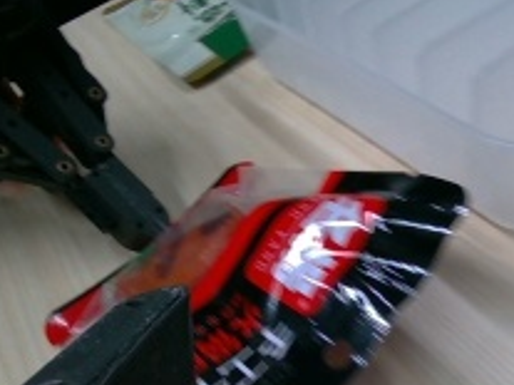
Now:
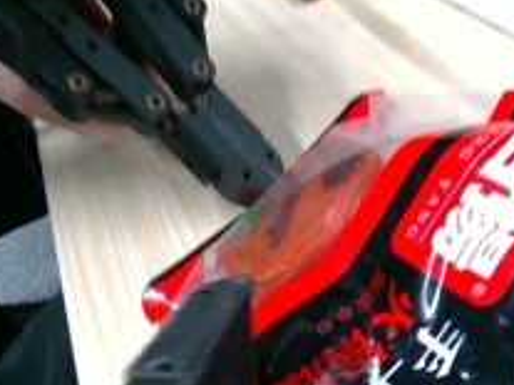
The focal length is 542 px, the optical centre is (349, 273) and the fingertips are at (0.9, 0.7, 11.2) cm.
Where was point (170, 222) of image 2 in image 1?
[69, 266]
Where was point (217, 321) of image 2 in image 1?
[135, 336]
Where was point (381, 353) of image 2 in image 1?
[237, 344]
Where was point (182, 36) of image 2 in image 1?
[87, 116]
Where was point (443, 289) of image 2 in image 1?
[279, 303]
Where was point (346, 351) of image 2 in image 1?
[214, 344]
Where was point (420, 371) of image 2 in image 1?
[265, 353]
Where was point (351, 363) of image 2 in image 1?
[217, 352]
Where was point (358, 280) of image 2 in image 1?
[223, 299]
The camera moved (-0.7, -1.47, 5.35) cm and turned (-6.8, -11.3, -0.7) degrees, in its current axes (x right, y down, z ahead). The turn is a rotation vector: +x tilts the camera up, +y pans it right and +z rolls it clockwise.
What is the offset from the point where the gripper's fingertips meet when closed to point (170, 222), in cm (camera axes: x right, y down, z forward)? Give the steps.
Same point in image 1: (69, 266)
Lens distortion: small
Without the rotation = (69, 266) rotated by (6.8, 11.3, 0.7) degrees = (192, 201)
Disparity in x = 192 − 170 = 22 px
Pixels from centre = 192 − 349 = -157 px
Depth = (focal length × move right − pixels from centre × move ahead) / disparity = (542 × (-0.7) − (-157) × 5.35) / 22 = (-379.4 − (-839.95)) / 22 = 460.55 / 22 = 20.9 cm
Right of the camera = (x − centre x) × depth / focal length = (170 − 349) × 20.9 / 542 = -6.9 cm
Down from the camera = (y − centre y) × depth / focal length = (222 − 273) × 20.9 / 542 = -2.0 cm
Offset = (right, down, depth) − fingertips = (-6.9, -2.0, 20.9) − (0.9, 0.7, 11.2) = (-7.8, -2.7, 9.7) cm
Is that point where the fingertips would close? no
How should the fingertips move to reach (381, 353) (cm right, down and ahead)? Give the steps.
Same point in image 1: (237, 344)
Lens distortion: small
Without the rotation = (237, 344) rotated by (6.8, 11.3, 0.7) degrees = (346, 278)
Disparity in y = 278 − 353 = -75 px
Pixels from centre = 278 − 273 = 5 px
Depth = (focal length × move down − pixels from centre × move ahead) / disparity = (542 × (-1.47) − 5 × 5.35) / (-75) = (-796.74 − 26.75) / (-75) = -823.49 / (-75) = 11.0 cm
Right of the camera = (x − centre x) × depth / focal length = (381 − 349) × 11.0 / 542 = 0.6 cm
Down from the camera = (y − centre y) × depth / focal length = (353 − 273) × 11.0 / 542 = 1.6 cm
Offset = (right, down, depth) − fingertips = (0.6, 1.6, 11.0) − (0.9, 0.7, 11.2) = (-0.3, 0.9, -0.2) cm
Is that point where the fingertips would close? yes
